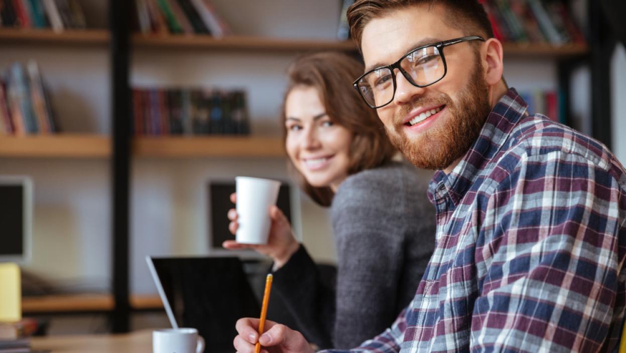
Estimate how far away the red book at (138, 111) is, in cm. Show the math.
Edges: (137, 88), (139, 135)
Real size ~ 21.5 cm
Apparent size = sqrt((139 - 137)**2 + (135 - 88)**2) = 47 px
Focal length ~ 670 px
Depth = focal length * real size / apparent size = 670 * 21.5 / 47 = 306.5 cm
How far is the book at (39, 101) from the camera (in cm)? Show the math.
Edges: (30, 60), (47, 133)
Real size ~ 33.9 cm
Apparent size = sqrt((47 - 30)**2 + (133 - 60)**2) = 75 px
Depth = focal length * real size / apparent size = 670 * 33.9 / 75 = 302.8 cm
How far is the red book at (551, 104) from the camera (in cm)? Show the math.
Edges: (551, 90), (553, 120)
Real size ~ 15.1 cm
Apparent size = sqrt((553 - 551)**2 + (120 - 90)**2) = 30 px
Depth = focal length * real size / apparent size = 670 * 15.1 / 30 = 337.2 cm
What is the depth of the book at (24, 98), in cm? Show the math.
Edges: (13, 63), (26, 134)
Real size ~ 32.0 cm
Apparent size = sqrt((26 - 13)**2 + (134 - 63)**2) = 72 px
Depth = focal length * real size / apparent size = 670 * 32.0 / 72 = 297.8 cm
